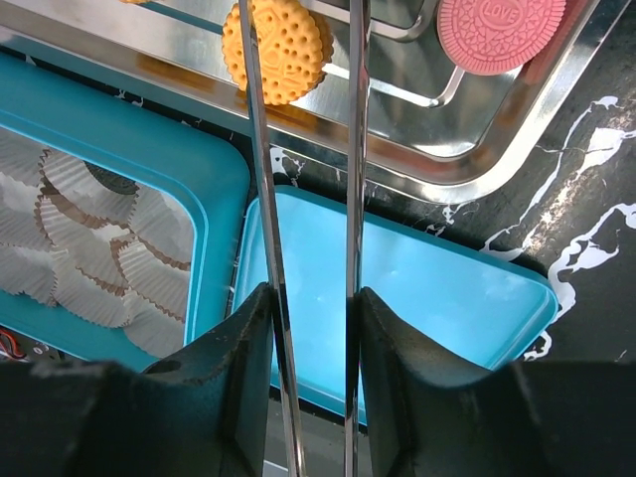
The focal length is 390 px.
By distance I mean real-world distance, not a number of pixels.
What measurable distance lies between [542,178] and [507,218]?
0.085 ft

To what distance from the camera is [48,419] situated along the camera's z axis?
0.031m

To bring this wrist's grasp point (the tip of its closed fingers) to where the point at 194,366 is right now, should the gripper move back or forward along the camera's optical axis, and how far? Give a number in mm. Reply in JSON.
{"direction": "back", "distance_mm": 76}

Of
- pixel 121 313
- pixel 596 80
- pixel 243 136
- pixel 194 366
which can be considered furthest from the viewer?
pixel 121 313

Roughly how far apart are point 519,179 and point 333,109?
98 mm

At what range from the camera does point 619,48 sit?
0.496 ft

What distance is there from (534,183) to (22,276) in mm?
355

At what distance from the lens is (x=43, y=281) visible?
0.293 metres

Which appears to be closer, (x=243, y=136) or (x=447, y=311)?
(x=243, y=136)

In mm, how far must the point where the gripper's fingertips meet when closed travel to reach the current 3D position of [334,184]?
86

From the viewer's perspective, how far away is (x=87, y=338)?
11.86 inches

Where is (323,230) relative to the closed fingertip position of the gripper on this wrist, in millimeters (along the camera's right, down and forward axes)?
(3, -27, 85)

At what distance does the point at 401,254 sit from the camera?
0.230 metres

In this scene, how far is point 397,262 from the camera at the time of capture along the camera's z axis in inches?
9.22

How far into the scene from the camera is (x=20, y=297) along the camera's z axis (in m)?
0.308

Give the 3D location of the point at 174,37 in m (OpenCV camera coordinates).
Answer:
(-0.073, -0.102, 0.192)

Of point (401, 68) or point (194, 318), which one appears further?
point (194, 318)

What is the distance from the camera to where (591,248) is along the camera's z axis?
200 millimetres

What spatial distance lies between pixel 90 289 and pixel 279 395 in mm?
246

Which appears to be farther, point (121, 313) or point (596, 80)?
point (121, 313)

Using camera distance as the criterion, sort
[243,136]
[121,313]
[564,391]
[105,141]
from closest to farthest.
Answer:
[564,391] → [105,141] → [243,136] → [121,313]

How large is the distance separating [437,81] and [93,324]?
0.306 metres

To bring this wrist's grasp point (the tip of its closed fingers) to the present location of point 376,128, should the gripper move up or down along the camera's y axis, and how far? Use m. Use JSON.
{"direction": "up", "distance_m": 0.076}

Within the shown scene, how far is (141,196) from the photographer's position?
0.221m

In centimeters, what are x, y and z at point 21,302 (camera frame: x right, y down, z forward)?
(-23.9, 4.8, 30.5)

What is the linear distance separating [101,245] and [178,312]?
0.067m

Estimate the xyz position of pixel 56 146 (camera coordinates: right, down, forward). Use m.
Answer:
(-0.121, -0.044, 0.175)
